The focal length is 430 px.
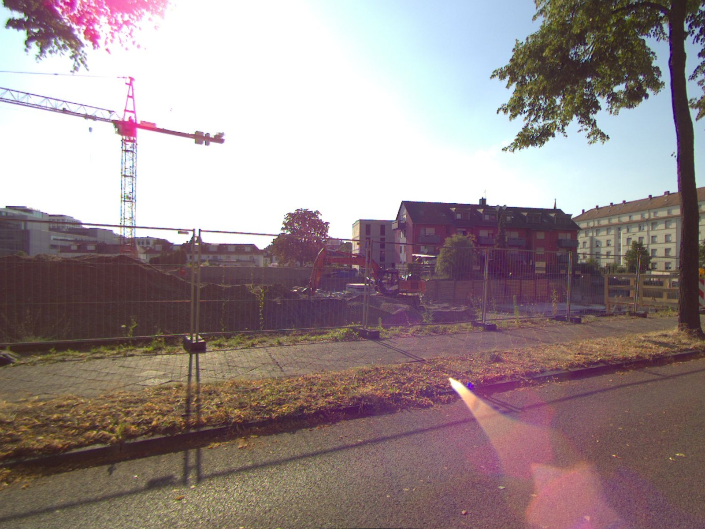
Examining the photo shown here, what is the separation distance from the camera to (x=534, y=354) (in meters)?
7.11

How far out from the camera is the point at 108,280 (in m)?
15.2

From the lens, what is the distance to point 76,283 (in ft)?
47.9

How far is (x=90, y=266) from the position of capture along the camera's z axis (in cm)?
1534

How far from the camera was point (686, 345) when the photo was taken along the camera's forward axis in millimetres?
8358

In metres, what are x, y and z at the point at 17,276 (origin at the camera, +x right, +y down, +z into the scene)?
(-10.44, 0.35, 14.17)

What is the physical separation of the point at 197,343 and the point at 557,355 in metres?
6.08

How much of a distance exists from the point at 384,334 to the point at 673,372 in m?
5.01

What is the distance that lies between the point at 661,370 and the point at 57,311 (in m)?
15.2

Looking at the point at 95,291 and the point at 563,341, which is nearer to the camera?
the point at 563,341

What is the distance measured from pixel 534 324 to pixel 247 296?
11.5 meters

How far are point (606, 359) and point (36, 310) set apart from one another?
586 inches

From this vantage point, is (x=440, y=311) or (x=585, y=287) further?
(x=585, y=287)

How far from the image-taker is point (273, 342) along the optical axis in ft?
26.4

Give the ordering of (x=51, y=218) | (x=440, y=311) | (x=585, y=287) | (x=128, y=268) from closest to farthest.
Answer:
(x=51, y=218) → (x=128, y=268) → (x=440, y=311) → (x=585, y=287)

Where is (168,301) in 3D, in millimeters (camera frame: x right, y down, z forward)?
(-6614, 1277, 16007)

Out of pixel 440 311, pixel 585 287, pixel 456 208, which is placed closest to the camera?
pixel 440 311

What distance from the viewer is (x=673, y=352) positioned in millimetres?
7938

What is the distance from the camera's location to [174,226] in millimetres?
7531

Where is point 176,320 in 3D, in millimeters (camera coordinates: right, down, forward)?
(-6087, 1879, 15386)

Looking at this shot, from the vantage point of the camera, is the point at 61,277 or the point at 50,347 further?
the point at 61,277

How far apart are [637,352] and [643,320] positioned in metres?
5.33

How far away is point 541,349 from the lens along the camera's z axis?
749 centimetres
